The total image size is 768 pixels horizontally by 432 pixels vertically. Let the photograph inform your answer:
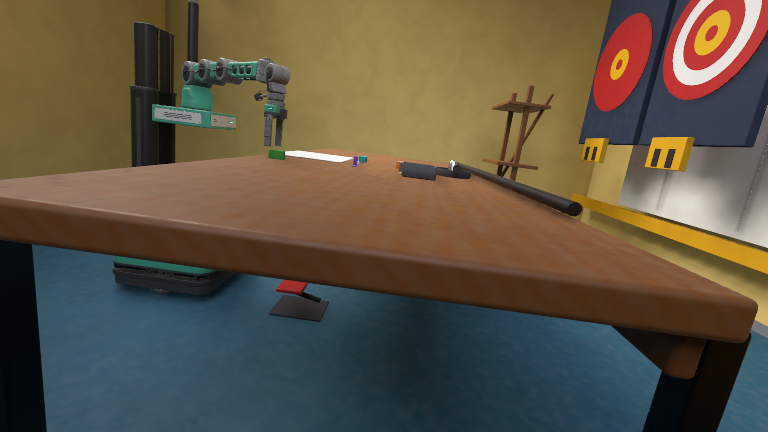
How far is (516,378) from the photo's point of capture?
60.16 inches

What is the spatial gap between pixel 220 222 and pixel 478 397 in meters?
1.275

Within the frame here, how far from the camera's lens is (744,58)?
6.917 feet

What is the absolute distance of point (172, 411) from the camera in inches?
44.62

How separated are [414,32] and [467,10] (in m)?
0.717

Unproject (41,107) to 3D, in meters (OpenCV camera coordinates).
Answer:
(-3.183, -1.008, 3.366)

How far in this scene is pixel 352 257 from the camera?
443 millimetres

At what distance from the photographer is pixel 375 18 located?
471.2 cm

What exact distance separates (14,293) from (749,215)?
11.571 feet

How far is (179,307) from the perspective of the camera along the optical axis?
5.717ft

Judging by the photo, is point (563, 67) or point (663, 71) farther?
point (563, 67)

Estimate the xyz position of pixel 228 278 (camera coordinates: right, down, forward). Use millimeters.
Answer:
(-875, 352, 2039)

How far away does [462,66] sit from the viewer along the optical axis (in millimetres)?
4774

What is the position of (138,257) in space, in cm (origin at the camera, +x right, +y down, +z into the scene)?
(-31.2, 5.3, 46.0)

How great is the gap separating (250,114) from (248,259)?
16.763ft

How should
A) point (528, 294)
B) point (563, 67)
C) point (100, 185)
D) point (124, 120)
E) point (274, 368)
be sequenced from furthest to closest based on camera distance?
point (563, 67) > point (124, 120) > point (274, 368) > point (100, 185) > point (528, 294)

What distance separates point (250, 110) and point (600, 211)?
15.198 feet

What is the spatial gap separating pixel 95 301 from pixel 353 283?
1.843 meters

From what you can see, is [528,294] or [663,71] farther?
[663,71]

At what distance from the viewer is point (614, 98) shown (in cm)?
335.2

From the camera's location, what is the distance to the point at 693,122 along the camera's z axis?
2.435 m

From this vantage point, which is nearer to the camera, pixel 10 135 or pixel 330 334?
pixel 330 334

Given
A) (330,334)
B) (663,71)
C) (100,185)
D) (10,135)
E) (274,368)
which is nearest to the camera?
(100,185)
